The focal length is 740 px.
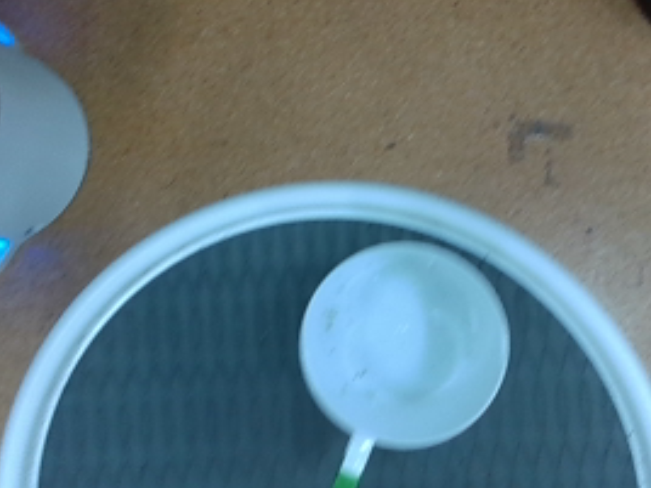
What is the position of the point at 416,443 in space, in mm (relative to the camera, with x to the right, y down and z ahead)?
(32, 69, 258)

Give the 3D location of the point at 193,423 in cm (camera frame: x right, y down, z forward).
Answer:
(-6.0, 8.2, 34.5)

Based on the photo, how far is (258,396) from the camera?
0.344m

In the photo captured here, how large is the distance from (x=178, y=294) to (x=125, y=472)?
3.28 inches

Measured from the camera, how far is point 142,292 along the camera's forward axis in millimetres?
350

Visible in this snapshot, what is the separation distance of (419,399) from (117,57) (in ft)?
1.194

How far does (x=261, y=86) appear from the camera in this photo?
54.0cm

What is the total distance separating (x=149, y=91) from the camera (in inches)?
21.50

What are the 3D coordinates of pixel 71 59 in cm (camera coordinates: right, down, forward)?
(-18.3, -13.3, 55.2)

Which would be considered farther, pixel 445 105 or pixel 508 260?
pixel 445 105

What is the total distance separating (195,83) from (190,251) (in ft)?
0.758

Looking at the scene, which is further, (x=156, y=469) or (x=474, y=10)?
(x=474, y=10)

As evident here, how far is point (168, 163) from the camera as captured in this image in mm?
540

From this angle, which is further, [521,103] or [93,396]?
[521,103]

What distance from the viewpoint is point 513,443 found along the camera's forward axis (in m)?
0.332

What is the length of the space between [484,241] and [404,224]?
37 mm

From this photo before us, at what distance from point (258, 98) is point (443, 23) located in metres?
0.144

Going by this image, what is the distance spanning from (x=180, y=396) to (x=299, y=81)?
273 mm

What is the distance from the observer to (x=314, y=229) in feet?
1.137

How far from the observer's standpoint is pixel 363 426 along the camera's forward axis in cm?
27.0

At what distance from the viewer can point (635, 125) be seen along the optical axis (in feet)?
1.697
